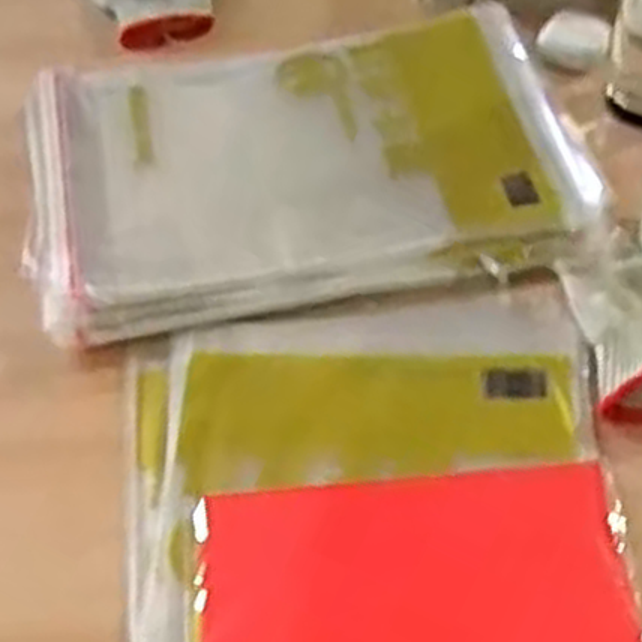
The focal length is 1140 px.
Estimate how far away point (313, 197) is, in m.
0.731
